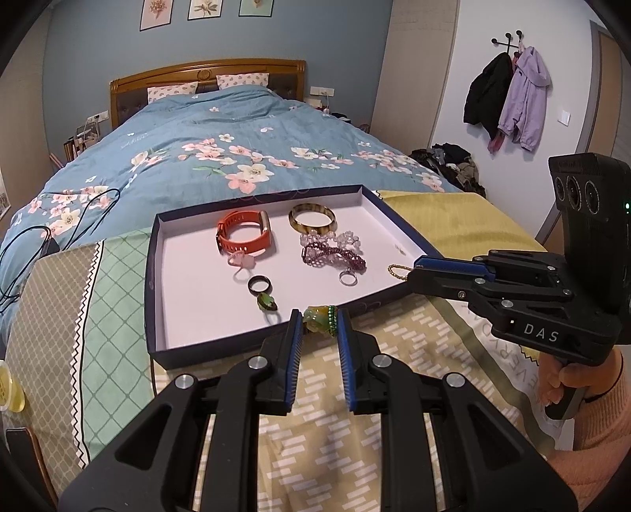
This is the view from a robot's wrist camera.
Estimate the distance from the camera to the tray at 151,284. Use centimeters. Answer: 18.0
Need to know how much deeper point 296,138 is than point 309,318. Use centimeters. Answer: 84.7
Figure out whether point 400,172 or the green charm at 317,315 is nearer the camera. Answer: green charm at 317,315
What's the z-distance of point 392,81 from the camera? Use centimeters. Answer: 194.0
